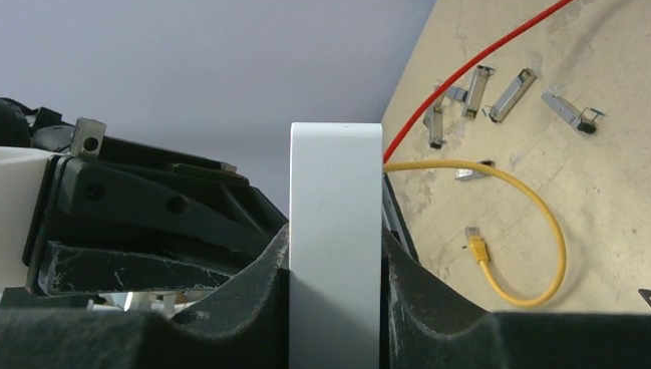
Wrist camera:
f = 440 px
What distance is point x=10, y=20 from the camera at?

25.4 inches.

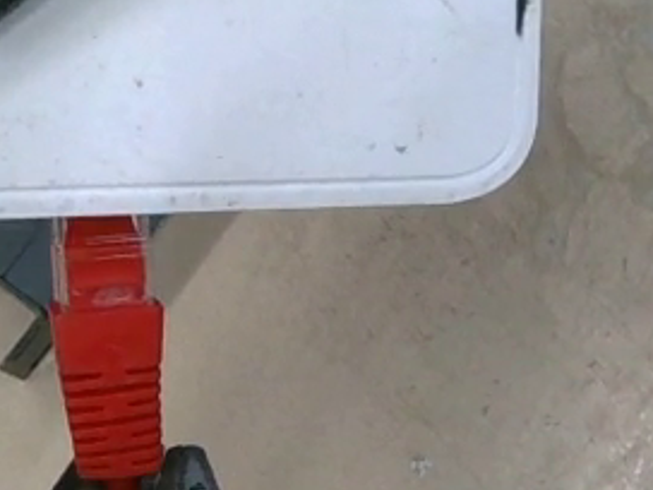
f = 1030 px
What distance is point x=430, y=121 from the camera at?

4.8 inches.

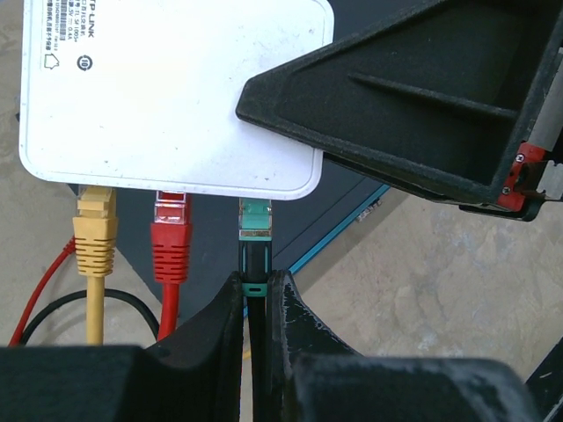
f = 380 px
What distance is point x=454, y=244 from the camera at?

14.7 inches.

